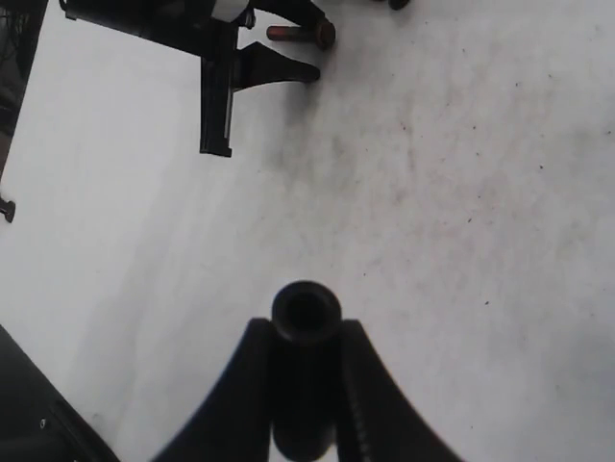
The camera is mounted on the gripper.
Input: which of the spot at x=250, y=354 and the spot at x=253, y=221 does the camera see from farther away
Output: The spot at x=253, y=221 is further away.
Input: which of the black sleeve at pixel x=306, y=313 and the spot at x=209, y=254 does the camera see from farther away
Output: The spot at x=209, y=254 is further away.
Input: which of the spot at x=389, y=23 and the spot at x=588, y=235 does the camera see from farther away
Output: The spot at x=389, y=23 is further away.
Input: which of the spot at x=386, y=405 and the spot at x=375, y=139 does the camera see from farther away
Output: The spot at x=375, y=139 is further away.
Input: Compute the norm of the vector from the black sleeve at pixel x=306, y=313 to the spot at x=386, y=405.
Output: Around 1.2 in, point to point.
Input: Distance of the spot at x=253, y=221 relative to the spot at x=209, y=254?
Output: 2.0 in
